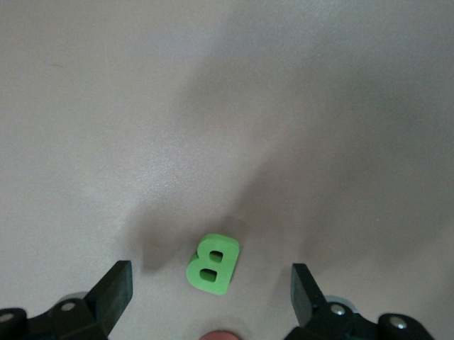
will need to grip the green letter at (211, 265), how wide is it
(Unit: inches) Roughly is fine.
1

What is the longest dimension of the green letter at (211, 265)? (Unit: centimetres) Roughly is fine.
3

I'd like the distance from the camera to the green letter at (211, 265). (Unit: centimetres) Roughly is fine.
15

